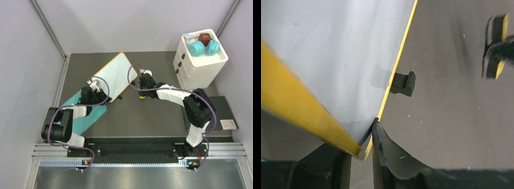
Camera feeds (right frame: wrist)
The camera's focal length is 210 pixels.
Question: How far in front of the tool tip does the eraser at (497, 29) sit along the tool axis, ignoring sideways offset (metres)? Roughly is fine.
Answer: Close to 0.13 metres.

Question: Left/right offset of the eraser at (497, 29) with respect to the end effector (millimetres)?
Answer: 150 millimetres to the right, more or less.

